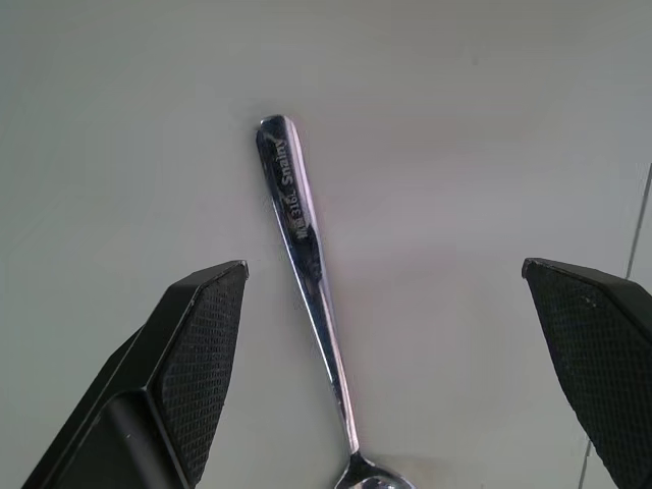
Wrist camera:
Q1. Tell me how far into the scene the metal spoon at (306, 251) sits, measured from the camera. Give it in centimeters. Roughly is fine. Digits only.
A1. 13

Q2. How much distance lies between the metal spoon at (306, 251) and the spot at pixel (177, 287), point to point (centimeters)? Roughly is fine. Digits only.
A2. 6

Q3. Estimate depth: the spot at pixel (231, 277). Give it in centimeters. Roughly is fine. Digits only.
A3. 9

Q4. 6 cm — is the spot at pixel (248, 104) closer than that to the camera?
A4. Nope.

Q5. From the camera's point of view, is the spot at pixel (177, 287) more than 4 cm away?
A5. Yep.

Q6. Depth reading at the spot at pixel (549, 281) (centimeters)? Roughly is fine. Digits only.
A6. 9

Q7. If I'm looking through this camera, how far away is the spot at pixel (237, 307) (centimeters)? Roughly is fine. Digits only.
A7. 10

